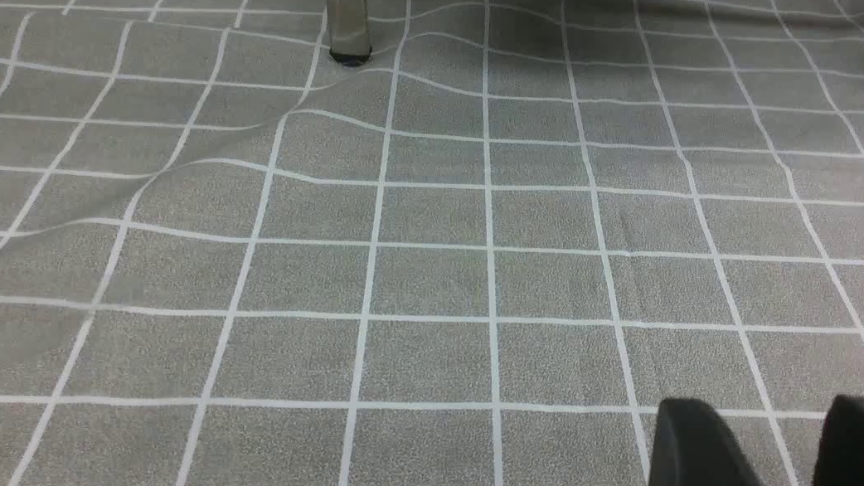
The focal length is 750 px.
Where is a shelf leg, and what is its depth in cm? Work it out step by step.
Position in the image: (347, 12)
Edges: (327, 15), (368, 12)
Apparent size = √((368 − 327)² + (15 − 12)²) = 41 px
Physical size ≈ 2.1 cm
Depth = focal length × physical size ÷ apparent size = 750 × 2.1 ÷ 41 = 38.4 cm
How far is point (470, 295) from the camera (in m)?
0.292
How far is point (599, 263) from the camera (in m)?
0.311
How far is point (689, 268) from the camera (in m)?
0.312
